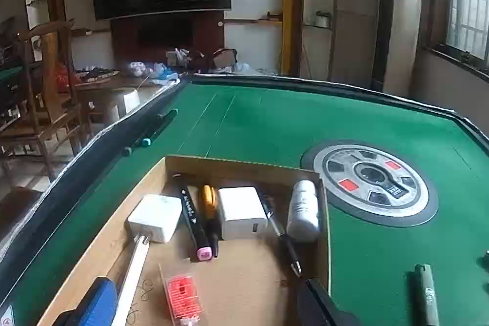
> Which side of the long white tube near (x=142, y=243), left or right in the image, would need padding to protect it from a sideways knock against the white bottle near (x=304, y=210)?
Right
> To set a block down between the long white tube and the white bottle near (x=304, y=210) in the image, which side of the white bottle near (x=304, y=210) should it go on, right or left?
Left
